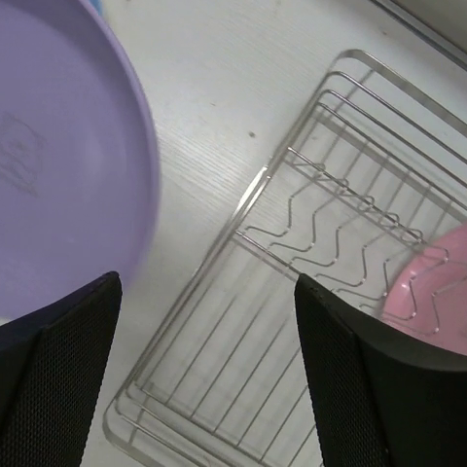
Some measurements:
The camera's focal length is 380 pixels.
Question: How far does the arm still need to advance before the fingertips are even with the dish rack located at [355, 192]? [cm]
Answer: Looks like 24.0 cm.

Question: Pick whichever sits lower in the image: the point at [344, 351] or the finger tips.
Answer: In the image, the point at [344, 351] appears lower than the finger tips.

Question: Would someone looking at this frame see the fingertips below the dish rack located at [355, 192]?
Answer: Yes.

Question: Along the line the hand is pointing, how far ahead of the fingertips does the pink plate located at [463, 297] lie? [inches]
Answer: It's 4.3 in.

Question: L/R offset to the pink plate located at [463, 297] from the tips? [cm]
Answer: That's 24.1 cm to the right.

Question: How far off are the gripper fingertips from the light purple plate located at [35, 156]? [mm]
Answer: 134 mm.

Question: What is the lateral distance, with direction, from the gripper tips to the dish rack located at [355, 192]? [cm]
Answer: 15.8 cm to the right to line up with the dish rack located at [355, 192].

